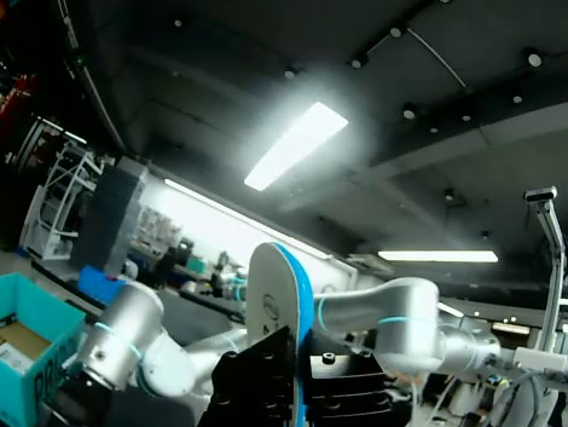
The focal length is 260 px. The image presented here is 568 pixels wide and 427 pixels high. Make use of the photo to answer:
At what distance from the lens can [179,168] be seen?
4455mm

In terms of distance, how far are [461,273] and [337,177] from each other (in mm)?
3398

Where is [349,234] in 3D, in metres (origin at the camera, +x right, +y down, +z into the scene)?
(1.332, 0.406, 5.045)

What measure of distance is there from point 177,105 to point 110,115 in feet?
4.498

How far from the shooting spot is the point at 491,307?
3.952m

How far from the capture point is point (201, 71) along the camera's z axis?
2625 mm

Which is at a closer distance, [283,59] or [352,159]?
[283,59]

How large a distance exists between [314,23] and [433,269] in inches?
185.63

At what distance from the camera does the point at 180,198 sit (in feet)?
15.522

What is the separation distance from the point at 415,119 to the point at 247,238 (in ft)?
12.268

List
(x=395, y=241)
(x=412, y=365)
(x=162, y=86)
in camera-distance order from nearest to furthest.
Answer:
(x=412, y=365) < (x=162, y=86) < (x=395, y=241)

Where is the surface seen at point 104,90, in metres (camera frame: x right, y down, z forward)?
(-2.772, -1.983, 2.885)

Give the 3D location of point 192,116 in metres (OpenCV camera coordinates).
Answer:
(-1.370, -1.473, 3.484)

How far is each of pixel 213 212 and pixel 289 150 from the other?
292.7 centimetres

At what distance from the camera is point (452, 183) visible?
2604 mm

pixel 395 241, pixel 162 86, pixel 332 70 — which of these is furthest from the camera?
pixel 395 241

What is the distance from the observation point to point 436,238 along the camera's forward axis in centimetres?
372.4

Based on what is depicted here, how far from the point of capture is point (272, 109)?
2867mm

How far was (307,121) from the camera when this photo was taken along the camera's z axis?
6.349 ft

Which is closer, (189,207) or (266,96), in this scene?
(266,96)

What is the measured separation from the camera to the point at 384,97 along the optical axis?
82.79 inches

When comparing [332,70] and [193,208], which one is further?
[193,208]

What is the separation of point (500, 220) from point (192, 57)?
4.486 m
